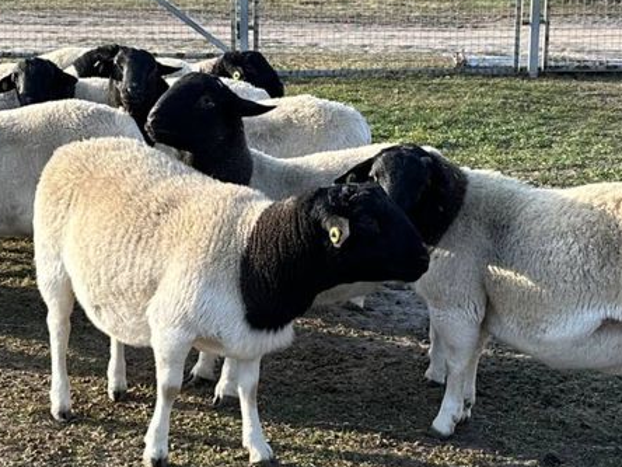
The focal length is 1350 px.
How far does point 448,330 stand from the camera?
6.42 m

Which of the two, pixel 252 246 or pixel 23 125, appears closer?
pixel 252 246

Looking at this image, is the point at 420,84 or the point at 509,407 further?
the point at 420,84

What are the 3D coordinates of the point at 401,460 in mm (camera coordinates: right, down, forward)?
(416, 1048, 6236)

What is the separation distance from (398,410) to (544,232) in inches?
50.3

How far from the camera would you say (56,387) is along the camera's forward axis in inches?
257

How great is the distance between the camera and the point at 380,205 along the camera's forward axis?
561cm

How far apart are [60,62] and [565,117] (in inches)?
235

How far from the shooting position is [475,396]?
22.9ft

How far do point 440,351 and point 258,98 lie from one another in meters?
2.86

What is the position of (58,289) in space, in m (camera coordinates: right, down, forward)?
(-1.24, 0.27, 6.53)

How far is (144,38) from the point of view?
19355 millimetres

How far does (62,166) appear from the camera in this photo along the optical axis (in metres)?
6.67

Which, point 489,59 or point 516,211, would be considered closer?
point 516,211

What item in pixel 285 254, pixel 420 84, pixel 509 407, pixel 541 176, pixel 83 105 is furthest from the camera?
pixel 420 84

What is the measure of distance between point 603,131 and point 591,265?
7975mm

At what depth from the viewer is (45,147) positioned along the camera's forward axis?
7886mm

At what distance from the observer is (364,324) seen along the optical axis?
8.18 meters

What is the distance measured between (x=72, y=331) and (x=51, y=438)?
63.9 inches

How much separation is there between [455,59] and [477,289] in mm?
12016

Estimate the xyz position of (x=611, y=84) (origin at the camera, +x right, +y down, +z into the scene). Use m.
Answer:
(3.66, -1.81, 16.88)

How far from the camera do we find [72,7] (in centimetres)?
2307

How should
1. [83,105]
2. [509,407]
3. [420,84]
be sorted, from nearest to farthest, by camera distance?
[509,407], [83,105], [420,84]
